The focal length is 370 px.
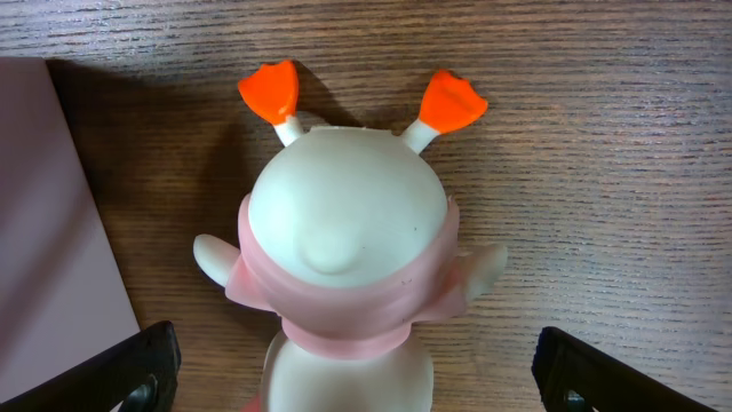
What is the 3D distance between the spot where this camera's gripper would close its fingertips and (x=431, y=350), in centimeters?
5.1

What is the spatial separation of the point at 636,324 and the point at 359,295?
10.8cm

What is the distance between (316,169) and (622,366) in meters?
0.07

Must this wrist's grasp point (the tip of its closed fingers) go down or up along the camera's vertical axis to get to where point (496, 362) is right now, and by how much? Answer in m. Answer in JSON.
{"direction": "down", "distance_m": 0.022}

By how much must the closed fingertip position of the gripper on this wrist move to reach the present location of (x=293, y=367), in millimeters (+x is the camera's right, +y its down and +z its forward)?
(-18, 8, 2)

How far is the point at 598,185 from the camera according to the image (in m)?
0.11

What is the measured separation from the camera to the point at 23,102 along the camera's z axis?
102 millimetres

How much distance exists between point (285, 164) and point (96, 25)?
0.256ft

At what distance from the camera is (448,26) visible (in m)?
0.10

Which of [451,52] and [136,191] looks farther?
[136,191]

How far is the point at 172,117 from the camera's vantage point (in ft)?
0.37

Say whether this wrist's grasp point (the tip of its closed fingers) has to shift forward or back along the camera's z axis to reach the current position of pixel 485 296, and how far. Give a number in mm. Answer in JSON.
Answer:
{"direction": "forward", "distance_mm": 30}

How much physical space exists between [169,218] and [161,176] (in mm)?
15

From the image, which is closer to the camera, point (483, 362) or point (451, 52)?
point (451, 52)

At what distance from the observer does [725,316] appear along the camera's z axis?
4.69 inches

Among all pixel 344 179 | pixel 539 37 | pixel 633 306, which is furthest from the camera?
pixel 633 306

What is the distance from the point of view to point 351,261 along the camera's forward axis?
7.0 centimetres

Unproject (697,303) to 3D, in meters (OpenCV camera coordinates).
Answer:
(0.108, 0.032, 0.119)

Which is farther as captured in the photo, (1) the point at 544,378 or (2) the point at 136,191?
(2) the point at 136,191

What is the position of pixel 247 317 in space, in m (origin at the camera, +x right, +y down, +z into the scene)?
(-0.043, 0.042, 0.137)

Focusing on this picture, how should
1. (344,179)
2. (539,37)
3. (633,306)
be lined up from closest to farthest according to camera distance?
(344,179) < (539,37) < (633,306)

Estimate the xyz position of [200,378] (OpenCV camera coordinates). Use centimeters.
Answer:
(-6.6, 7.1, 15.1)

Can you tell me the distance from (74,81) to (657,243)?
7.25 inches

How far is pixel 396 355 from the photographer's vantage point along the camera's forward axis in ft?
0.32

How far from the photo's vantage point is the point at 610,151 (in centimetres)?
10.4

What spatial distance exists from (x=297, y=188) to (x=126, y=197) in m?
0.08

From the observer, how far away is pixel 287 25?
10.0 cm
